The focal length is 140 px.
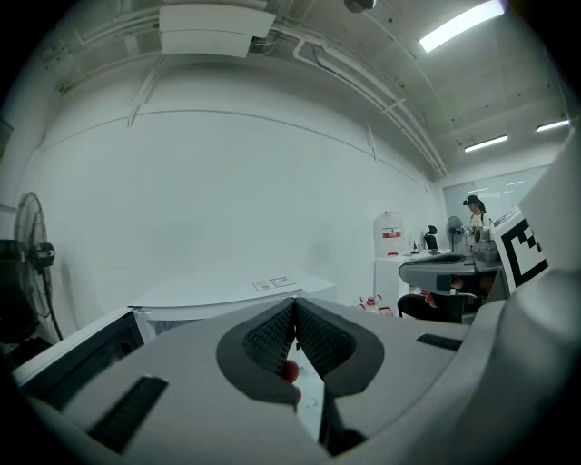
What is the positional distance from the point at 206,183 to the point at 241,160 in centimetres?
27.8

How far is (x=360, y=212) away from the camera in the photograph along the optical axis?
1296 mm

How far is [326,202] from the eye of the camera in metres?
1.117

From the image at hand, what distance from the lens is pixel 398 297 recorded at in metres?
1.073

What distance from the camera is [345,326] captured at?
6.3 cm

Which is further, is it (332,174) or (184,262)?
(332,174)

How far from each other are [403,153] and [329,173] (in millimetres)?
2310

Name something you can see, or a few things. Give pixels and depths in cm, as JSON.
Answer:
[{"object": "microwave", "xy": [237, 291], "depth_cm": 26.2}]

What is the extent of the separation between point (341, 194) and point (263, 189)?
0.721 metres

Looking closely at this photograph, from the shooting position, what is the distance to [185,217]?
690 millimetres

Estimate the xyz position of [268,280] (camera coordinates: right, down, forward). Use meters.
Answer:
(-0.062, 0.129, 0.348)

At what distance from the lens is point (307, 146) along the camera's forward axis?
3.572 feet

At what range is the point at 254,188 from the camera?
2.875ft

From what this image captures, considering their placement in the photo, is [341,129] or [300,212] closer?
[300,212]

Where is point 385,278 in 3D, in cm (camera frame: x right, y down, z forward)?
(96.9, 48.7, 121.9)

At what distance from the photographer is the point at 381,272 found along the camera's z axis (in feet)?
4.133

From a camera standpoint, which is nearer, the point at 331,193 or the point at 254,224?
the point at 254,224

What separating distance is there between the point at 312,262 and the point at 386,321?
3.223 feet
